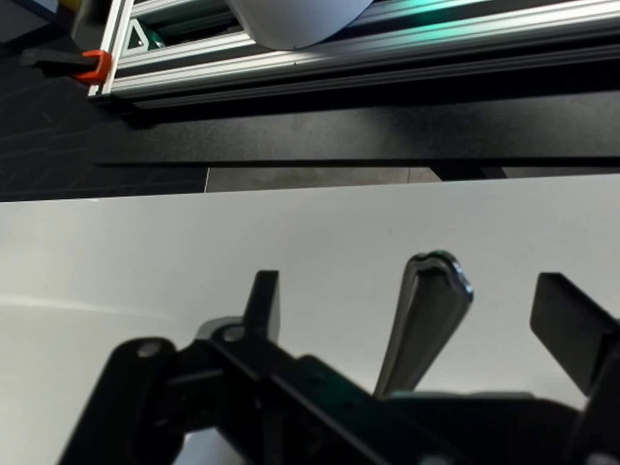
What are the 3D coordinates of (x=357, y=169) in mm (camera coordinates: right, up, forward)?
(34, 45, 341)

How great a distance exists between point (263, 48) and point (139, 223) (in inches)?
6.56

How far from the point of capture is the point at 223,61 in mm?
371

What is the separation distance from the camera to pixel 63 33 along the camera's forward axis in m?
2.514

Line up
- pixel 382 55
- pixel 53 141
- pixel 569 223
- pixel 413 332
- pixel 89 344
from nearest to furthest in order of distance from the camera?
pixel 413 332 < pixel 569 223 < pixel 382 55 < pixel 89 344 < pixel 53 141

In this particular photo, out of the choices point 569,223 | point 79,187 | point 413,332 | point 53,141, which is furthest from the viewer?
point 53,141

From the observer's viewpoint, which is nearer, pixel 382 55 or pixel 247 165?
pixel 382 55

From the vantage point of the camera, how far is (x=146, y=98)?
0.450m

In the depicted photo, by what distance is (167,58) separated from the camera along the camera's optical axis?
0.411 meters

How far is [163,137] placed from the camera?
1.485 feet

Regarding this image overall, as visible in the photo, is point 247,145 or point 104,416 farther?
point 247,145

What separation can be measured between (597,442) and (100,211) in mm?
413

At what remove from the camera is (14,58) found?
279.5 centimetres

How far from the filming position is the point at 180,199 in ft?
1.179

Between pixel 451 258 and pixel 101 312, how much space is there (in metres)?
0.318

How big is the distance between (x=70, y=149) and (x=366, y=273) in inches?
92.56

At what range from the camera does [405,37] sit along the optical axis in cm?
28.5

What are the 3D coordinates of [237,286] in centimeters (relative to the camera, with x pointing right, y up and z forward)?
(-4.7, -3.5, 30.8)

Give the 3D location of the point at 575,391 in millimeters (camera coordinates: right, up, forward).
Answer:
(110, -66, 195)

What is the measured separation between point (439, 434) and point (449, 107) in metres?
0.252

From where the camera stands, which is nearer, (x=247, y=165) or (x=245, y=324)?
(x=245, y=324)

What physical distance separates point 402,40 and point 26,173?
2.630 m

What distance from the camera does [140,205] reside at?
0.385 meters
